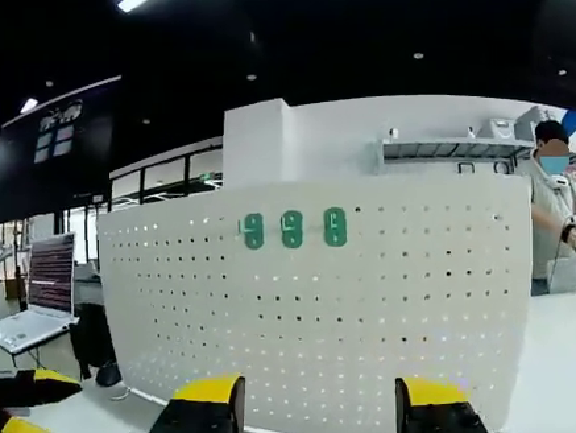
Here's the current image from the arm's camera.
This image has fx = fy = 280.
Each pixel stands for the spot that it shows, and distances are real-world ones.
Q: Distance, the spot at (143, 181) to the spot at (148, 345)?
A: about 472.6cm
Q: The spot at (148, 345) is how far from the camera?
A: about 41.8cm
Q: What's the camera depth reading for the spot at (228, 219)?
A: about 36.4cm
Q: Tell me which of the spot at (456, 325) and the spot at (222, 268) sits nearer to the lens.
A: the spot at (456, 325)
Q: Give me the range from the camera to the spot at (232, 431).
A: about 6.6cm
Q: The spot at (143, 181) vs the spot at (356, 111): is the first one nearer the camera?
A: no
